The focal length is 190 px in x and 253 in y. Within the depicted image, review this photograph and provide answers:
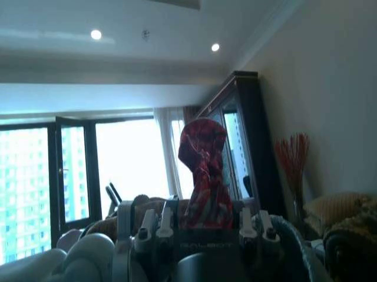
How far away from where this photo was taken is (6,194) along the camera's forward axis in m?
2.915

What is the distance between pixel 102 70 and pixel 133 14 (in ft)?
2.828

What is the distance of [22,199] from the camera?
2.977 meters

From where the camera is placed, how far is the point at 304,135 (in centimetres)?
220.8

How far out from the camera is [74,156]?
11.073ft

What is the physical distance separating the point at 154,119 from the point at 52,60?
192.4cm

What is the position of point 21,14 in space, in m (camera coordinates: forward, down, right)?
(1.802, -0.925, -1.602)

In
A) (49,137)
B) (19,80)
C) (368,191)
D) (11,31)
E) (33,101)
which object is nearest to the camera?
(368,191)

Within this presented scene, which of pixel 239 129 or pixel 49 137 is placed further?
pixel 49 137

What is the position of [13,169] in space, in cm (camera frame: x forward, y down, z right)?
(300.6, 29.8, -281.6)

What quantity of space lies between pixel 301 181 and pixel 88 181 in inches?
131.41

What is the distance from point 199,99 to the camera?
3.850 meters

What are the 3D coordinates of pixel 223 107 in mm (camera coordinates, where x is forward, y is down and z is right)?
(2910, -420, 498)

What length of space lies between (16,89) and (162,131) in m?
2.261

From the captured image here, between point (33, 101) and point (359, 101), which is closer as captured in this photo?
point (359, 101)

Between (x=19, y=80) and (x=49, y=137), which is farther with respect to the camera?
(x=49, y=137)

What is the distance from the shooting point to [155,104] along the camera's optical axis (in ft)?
11.728

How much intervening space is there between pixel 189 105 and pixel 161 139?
79.8 cm

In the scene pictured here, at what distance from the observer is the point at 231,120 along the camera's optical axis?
9.149ft

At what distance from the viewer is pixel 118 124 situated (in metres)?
3.840

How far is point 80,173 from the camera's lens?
132.40 inches

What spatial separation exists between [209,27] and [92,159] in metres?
2.658

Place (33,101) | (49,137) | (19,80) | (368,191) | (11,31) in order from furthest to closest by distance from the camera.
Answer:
(49,137) → (33,101) → (19,80) → (11,31) → (368,191)
